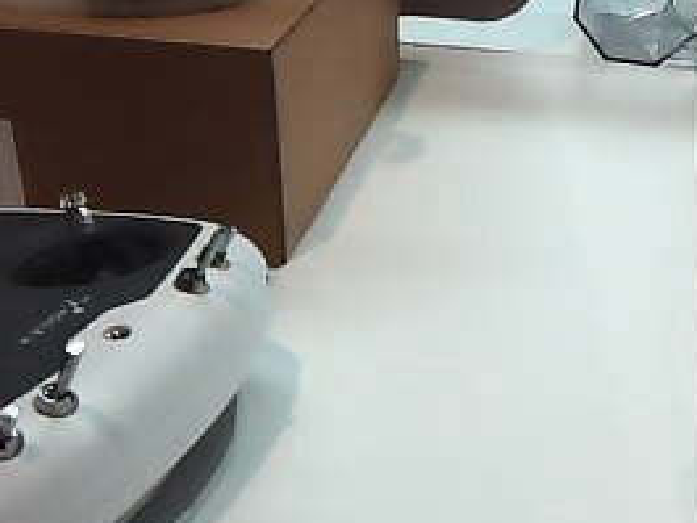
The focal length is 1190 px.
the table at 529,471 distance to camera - 370 mm
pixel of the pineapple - can't see any pineapple
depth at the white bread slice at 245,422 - no white bread slice in view
